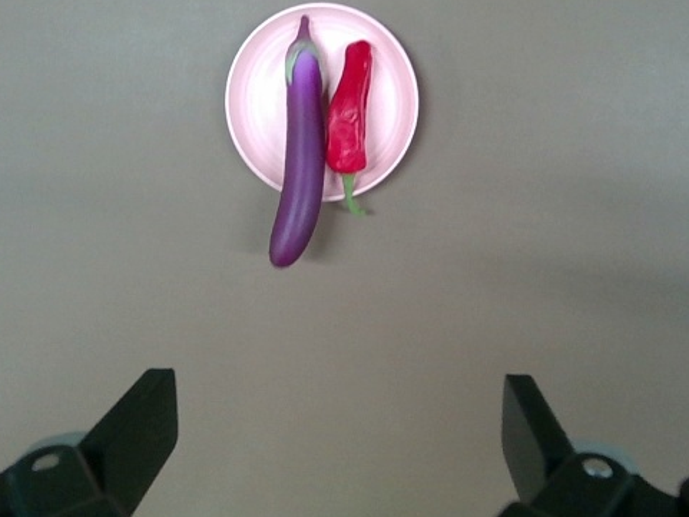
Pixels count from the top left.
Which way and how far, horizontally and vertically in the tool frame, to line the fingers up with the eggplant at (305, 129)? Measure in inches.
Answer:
left 2, then up 4
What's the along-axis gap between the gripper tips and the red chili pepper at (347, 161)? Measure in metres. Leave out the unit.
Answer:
0.39
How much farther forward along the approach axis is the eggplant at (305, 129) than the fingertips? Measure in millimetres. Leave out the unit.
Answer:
385
